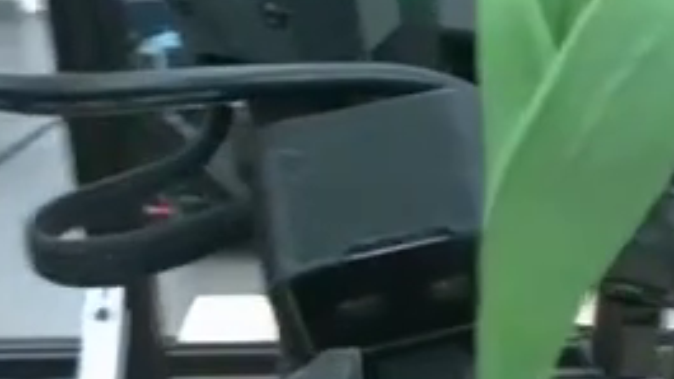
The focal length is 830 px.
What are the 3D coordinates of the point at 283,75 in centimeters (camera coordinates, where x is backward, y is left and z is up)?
(-18.2, 1.1, 2.4)

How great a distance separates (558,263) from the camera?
0.108 metres

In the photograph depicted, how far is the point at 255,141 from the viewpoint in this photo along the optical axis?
6.78 inches

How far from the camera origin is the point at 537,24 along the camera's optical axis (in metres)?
0.105

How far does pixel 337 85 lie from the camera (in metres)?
0.181

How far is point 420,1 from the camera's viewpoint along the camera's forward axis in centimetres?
20.0

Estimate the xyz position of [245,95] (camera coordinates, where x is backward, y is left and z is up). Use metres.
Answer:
(-0.182, 0.019, 0.020)

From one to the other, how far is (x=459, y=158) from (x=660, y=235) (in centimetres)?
43.9

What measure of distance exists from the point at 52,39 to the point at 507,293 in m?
0.446

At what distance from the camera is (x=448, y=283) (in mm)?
155

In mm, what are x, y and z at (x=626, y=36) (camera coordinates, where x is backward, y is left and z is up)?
(-95, -35, 18)

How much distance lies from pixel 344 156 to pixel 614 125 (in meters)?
0.068

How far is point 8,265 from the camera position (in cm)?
273.8

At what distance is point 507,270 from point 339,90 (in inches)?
3.31

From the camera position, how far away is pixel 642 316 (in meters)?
0.570

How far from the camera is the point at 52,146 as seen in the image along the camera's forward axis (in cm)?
388.2

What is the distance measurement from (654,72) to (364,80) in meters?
0.093
